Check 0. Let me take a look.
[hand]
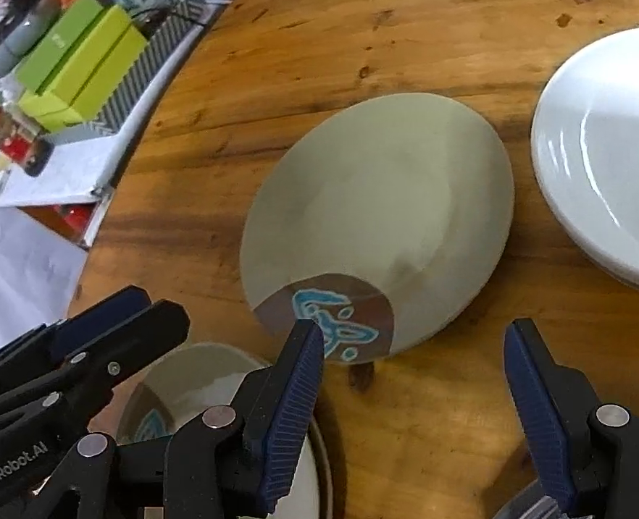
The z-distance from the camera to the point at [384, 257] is 0.210 metres.
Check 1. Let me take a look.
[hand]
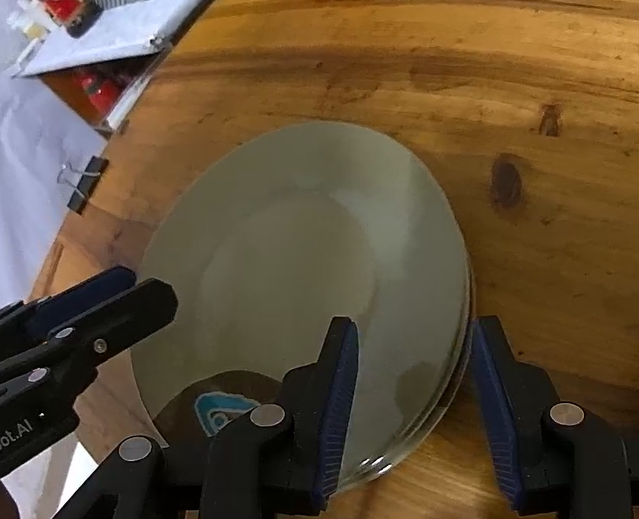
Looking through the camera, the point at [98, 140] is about 1.083 metres away.
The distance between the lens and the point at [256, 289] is 0.170 metres.
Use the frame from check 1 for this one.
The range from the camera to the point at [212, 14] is 0.371 metres.
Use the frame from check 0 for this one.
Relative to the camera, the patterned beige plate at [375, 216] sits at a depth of 0.223 metres.
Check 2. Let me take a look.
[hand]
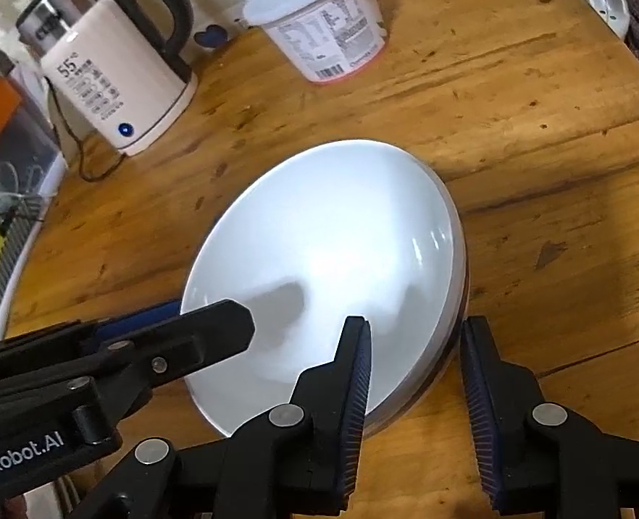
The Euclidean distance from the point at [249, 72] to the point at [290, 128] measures 0.162 metres.
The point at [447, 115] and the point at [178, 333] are 0.226 metres apart.
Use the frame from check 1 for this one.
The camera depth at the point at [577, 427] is 0.066 metres.
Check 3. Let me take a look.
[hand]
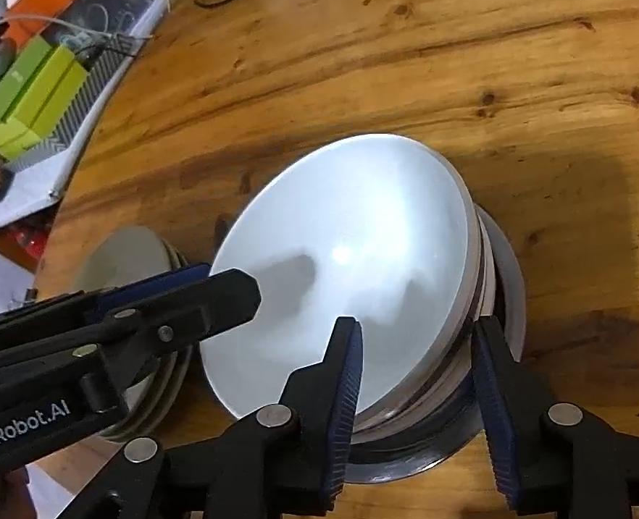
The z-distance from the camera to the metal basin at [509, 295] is 0.145 metres.
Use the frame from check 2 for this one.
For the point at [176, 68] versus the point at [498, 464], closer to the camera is the point at [498, 464].
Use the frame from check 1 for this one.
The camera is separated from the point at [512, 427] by 0.073 metres.
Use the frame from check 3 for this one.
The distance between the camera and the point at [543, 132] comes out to 0.207 metres.
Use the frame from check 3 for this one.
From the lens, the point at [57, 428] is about 0.084 metres away.
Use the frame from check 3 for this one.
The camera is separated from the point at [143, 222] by 0.366 metres.
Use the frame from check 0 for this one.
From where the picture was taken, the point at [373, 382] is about 0.197 metres away.
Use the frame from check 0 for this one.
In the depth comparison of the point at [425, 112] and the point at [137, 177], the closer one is the point at [425, 112].
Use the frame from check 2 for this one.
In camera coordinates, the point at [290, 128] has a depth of 0.364 metres.
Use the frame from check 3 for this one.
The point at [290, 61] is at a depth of 0.359 metres.
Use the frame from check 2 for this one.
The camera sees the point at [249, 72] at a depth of 0.475 metres.
